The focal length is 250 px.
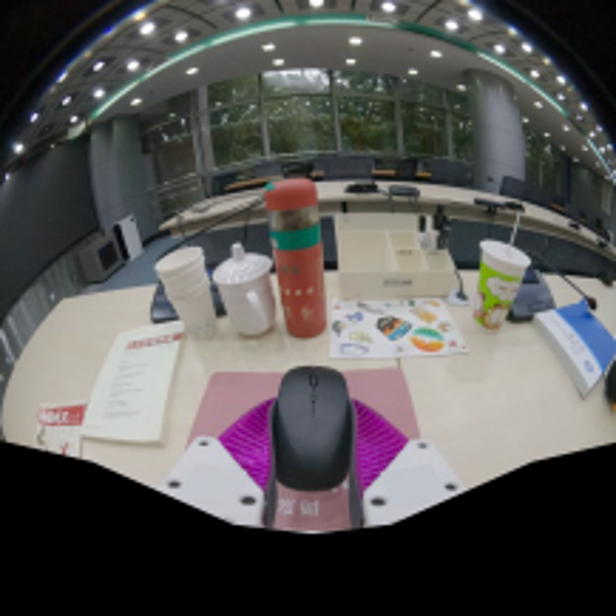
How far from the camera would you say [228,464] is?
0.082 m

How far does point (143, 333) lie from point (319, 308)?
344 millimetres

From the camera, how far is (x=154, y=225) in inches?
167.94

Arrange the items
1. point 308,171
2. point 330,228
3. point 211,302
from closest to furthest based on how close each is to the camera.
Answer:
1. point 211,302
2. point 330,228
3. point 308,171

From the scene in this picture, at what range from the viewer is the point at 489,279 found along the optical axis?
0.292 m

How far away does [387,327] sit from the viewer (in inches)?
14.78

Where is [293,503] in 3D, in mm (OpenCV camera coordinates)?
(-14, 183, 177)

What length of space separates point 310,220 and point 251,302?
128 mm

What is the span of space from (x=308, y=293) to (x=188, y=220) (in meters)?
1.490

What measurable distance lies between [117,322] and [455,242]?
2298 millimetres

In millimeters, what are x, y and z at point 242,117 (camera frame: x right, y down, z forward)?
(-1266, -3624, 3555)

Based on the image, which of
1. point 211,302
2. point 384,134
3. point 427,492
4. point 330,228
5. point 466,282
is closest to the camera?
point 427,492

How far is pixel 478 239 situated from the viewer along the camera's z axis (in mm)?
1791

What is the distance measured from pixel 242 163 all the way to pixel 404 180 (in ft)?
10.628

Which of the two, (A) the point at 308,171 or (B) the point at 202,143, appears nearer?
(A) the point at 308,171

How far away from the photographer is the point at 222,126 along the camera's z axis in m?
3.608

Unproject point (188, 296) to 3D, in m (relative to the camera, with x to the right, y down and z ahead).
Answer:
(-0.179, -0.017, 0.343)

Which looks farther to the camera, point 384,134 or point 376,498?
point 384,134

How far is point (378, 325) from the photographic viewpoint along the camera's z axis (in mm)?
383

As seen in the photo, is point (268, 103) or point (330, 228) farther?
point (268, 103)

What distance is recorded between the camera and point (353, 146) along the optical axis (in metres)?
4.064

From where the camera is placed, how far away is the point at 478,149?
101.61 inches

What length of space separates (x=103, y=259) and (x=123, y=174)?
5.471ft
